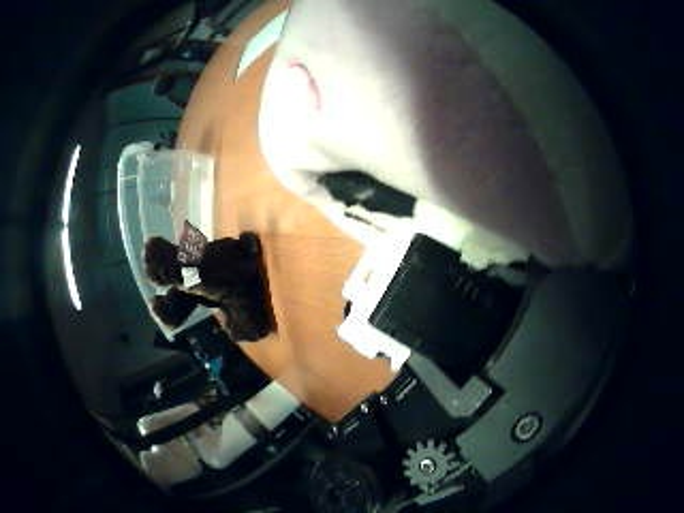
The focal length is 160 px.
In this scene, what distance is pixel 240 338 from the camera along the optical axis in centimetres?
16.9

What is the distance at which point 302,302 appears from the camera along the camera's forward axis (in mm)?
152

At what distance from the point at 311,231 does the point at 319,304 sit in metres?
0.065

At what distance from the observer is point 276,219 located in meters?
0.143

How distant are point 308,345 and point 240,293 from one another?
0.315 ft

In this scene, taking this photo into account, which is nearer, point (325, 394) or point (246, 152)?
point (246, 152)

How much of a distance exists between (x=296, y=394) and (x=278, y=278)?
0.920 ft

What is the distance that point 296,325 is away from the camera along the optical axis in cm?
17.0

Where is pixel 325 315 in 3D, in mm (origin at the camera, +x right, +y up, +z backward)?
(-10, -57, -138)

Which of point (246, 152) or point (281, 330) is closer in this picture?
point (246, 152)

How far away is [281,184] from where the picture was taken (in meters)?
0.131

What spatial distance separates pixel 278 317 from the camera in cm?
18.6

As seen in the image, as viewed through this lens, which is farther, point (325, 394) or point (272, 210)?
point (325, 394)

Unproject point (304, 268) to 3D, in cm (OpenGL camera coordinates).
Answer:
(-2.9, -1.4, -13.8)

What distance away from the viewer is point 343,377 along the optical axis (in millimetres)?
151

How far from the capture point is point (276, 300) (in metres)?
0.178

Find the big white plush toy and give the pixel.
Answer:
[447, 118]

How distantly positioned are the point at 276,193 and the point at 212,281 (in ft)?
0.343
